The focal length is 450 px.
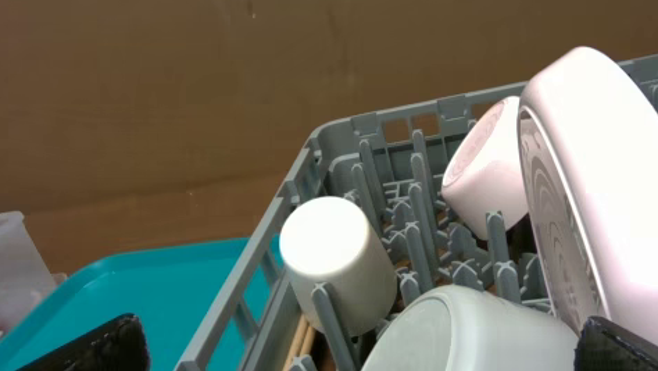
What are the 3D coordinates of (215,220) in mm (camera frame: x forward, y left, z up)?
(607, 147, -45)

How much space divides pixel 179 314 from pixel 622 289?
402 millimetres

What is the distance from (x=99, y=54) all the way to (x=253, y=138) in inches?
9.92

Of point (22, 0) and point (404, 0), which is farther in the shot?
point (22, 0)

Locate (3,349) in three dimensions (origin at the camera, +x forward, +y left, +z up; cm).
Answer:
(45.8, 31.3, -15.8)

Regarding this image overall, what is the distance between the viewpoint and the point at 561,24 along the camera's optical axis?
49.9cm

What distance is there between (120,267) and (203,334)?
352 mm

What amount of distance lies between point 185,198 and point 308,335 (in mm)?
446

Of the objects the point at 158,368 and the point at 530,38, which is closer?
the point at 158,368

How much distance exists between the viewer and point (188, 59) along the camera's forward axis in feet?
2.086

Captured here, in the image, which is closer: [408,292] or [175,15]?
[408,292]

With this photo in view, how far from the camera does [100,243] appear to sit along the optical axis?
0.648 meters

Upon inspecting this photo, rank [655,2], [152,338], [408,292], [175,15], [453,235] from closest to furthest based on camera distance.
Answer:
[408,292] → [453,235] → [152,338] → [655,2] → [175,15]

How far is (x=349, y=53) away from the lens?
1.891ft

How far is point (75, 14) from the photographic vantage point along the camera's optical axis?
647mm

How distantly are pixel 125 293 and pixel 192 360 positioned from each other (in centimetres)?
31.2

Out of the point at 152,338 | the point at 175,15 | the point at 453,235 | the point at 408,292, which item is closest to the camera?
the point at 408,292

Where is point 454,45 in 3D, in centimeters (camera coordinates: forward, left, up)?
(54.0, -15.5, 17.3)

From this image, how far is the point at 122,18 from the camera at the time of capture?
63.0 cm

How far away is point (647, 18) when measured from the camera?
474mm

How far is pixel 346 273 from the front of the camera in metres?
0.262

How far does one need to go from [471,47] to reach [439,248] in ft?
0.886

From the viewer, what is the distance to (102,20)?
0.640 m
